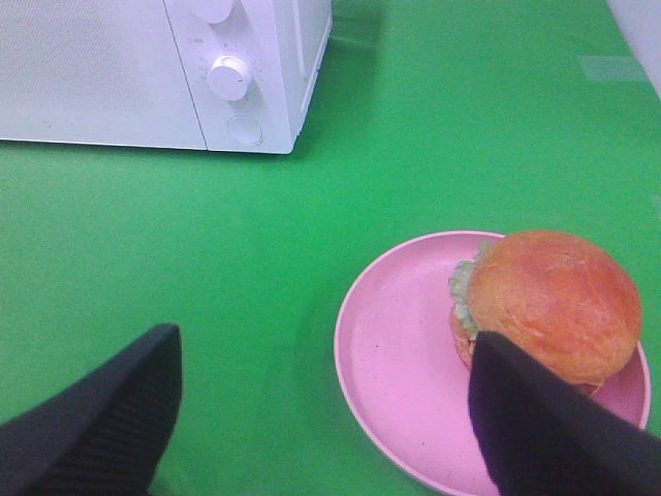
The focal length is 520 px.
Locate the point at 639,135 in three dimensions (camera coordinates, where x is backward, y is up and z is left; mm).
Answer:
(-544, 98, -322)

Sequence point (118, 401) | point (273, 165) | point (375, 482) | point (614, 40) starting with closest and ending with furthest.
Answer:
point (118, 401) → point (375, 482) → point (273, 165) → point (614, 40)

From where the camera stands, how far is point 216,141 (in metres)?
0.524

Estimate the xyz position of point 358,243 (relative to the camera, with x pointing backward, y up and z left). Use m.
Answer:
(-0.465, -0.012, -0.025)

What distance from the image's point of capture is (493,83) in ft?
2.035

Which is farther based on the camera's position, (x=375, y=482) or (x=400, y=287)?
(x=400, y=287)

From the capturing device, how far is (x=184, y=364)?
1.298 feet

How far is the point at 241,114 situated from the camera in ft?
1.620

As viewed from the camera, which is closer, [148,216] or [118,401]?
[118,401]

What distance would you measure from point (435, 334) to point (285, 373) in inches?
4.60

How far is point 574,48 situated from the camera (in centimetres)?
66.2

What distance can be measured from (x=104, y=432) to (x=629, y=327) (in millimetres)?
284

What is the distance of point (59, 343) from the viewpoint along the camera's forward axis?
41.2 centimetres

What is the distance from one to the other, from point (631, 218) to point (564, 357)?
9.96 inches

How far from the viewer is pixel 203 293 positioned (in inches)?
17.16

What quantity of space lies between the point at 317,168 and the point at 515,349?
1.426 ft

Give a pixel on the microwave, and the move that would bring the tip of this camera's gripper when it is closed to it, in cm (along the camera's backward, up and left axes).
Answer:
(103,72), offset (-36.2, 17.6, 21.0)

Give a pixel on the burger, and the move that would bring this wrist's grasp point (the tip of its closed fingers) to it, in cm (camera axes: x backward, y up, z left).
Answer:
[547,305], offset (-16.5, -1.0, -11.9)

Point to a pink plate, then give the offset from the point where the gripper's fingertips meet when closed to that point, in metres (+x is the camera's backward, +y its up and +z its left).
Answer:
(398, 372), offset (-0.254, -0.072, -0.048)

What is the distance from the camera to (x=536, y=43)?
0.673 metres
